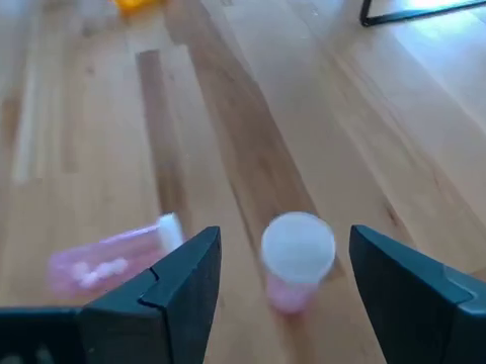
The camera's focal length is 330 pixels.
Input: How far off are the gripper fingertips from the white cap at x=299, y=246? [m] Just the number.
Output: 0.014
